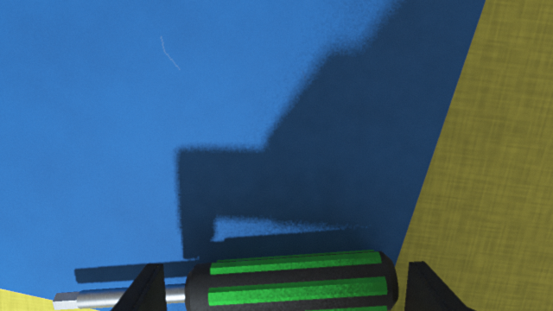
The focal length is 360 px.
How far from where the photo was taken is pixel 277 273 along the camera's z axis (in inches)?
5.12

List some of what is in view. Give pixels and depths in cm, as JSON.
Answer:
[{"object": "screwdriver", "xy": [272, 285], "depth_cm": 12.7}]

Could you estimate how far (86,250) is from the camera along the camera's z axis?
0.15 m

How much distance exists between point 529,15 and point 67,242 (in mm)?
196

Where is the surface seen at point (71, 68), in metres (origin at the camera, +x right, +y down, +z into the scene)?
(-0.076, -0.032, 0.133)

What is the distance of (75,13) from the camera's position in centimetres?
12.8

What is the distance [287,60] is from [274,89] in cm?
1.1

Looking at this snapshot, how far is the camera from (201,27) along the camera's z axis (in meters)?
0.13

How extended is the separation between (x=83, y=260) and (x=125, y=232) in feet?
0.08

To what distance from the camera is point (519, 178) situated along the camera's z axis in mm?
138

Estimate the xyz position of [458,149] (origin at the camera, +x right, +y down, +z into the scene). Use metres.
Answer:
(0.069, -0.002, 0.136)

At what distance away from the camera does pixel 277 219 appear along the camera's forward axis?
0.14 m

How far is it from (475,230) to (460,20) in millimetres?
81

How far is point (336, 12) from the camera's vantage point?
0.412ft

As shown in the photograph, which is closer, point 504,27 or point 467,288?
point 504,27

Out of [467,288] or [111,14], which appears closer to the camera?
[111,14]

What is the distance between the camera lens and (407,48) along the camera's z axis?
0.13m
